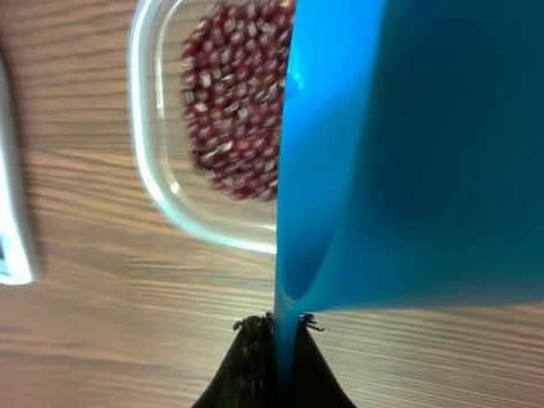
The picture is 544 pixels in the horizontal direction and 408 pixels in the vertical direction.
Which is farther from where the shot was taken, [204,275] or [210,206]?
[204,275]

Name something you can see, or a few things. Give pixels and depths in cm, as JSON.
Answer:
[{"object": "tub", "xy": [151, 170], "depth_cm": 15.9}]

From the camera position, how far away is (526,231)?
186 mm

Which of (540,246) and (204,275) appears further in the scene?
(204,275)

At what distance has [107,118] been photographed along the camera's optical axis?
24.4cm

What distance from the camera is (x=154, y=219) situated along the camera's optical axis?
255mm

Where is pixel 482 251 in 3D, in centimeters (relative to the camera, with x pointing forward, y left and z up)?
(19.2, -11.3, -2.5)

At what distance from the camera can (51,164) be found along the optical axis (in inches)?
10.52

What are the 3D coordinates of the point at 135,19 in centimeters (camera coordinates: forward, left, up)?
(14.3, 5.3, 7.1)

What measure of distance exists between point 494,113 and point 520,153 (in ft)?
0.079

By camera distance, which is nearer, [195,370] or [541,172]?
[541,172]

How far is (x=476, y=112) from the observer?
0.178m

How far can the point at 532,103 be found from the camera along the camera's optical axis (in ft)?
0.565

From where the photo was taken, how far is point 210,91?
0.547 feet

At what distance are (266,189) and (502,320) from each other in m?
0.156

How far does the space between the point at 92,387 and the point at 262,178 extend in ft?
0.877

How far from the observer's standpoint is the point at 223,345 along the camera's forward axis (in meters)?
0.267

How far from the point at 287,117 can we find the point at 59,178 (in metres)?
0.188
